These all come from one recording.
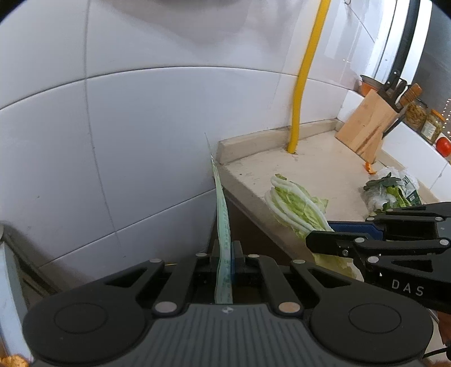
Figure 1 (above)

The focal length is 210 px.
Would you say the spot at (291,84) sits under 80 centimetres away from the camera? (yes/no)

Yes.

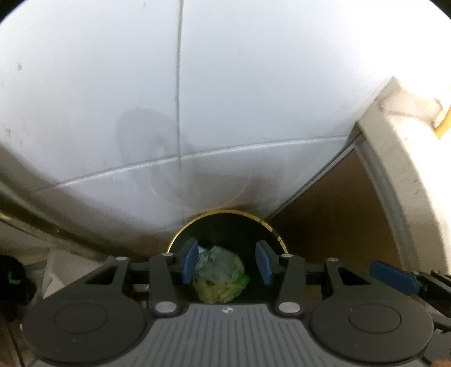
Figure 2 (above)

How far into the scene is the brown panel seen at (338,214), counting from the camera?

30 centimetres.

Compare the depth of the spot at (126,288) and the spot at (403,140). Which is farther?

The spot at (403,140).

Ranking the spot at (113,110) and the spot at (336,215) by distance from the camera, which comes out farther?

The spot at (336,215).

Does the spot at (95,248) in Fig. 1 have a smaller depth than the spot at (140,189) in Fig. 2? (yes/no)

No.

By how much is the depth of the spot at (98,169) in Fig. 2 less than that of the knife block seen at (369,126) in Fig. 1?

34 centimetres.

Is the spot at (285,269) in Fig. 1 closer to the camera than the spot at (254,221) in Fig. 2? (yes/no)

Yes.

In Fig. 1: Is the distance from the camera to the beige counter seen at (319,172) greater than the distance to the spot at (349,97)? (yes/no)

No.

